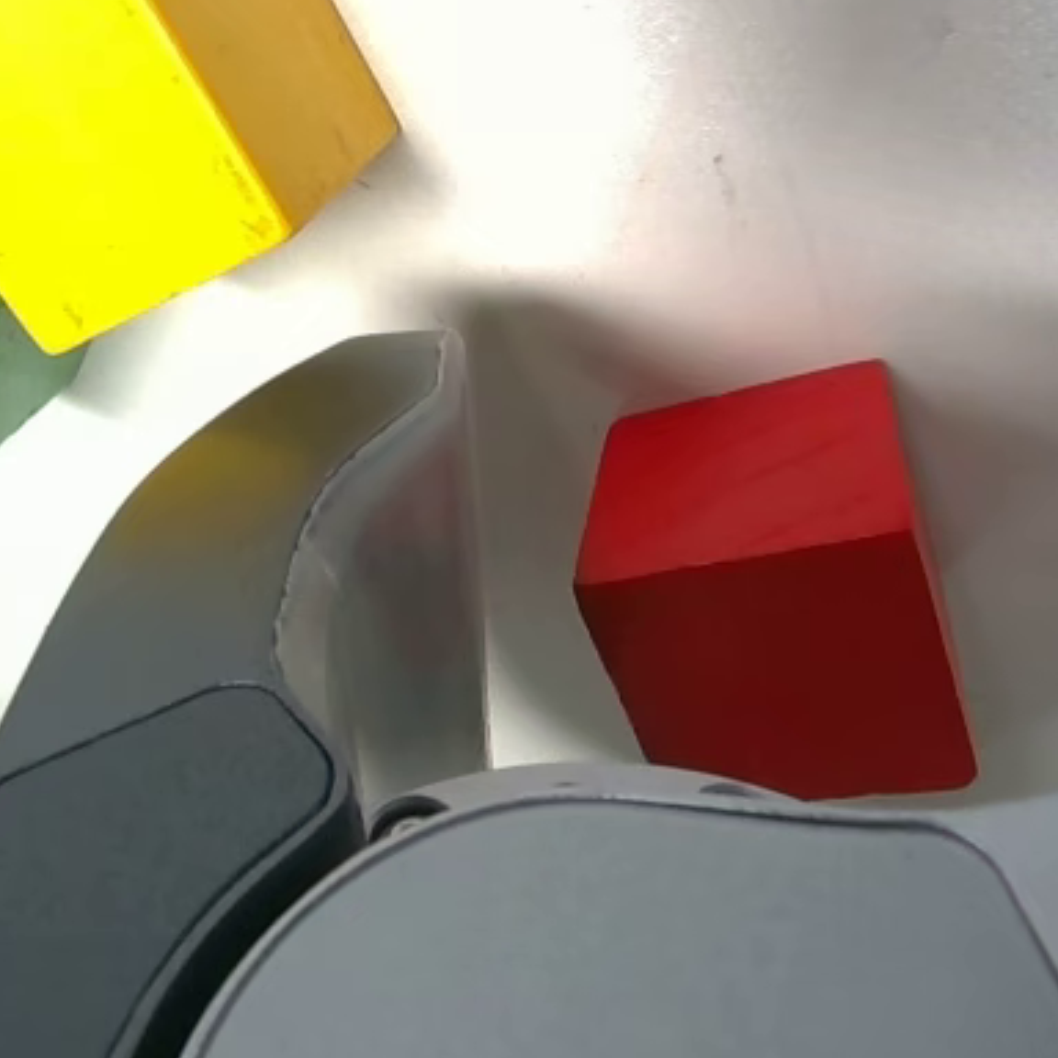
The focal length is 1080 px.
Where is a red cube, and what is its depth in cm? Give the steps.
Pixel: (778, 582)
Edge pixels: (596, 645), (932, 569)
Span in the image = √((932 − 596)² + (645 − 569)²) = 344 px
Physical span ≈ 4.0 cm
Distance = focal length × physical span / span in the image = 1080 × 4.0 / 344 = 12.6 cm
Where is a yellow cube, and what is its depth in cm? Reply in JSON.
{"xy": [114, 70], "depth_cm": 11.2}
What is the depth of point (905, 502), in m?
0.120
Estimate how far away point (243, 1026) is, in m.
0.055
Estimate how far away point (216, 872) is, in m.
0.065
